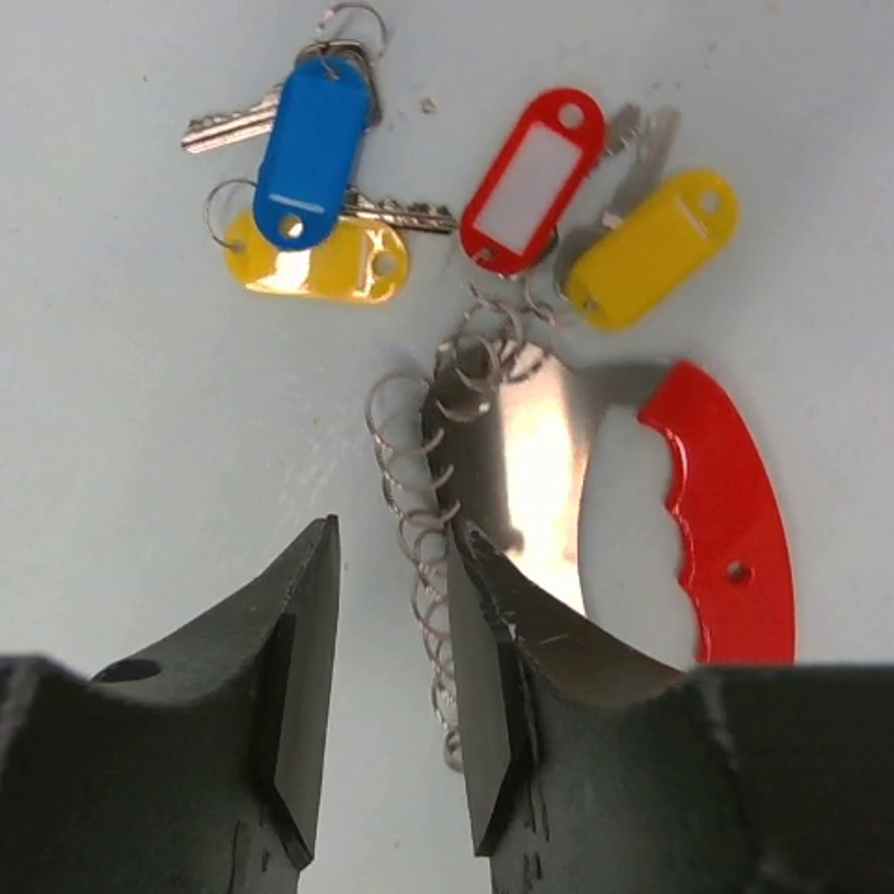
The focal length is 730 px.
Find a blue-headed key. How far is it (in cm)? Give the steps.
Pixel: (321, 121)
Endpoints: (283, 249), (340, 56)
Size in the image = √((340 - 283)² + (249 - 56)²) = 201 px
True size ≈ 5.0 cm
Distance = focal length × true size / size in the image = 730 × 5.0 / 201 = 18.2 cm
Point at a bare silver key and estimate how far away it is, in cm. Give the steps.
Pixel: (419, 215)
Endpoints: (345, 204), (457, 223)
Size in the image = √((457 - 345)² + (223 - 204)²) = 114 px
True size ≈ 2.9 cm
Distance = focal length × true size / size in the image = 730 × 2.9 / 114 = 18.6 cm
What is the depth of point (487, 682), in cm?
8.1
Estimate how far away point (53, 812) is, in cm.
3.5
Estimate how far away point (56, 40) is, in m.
0.19
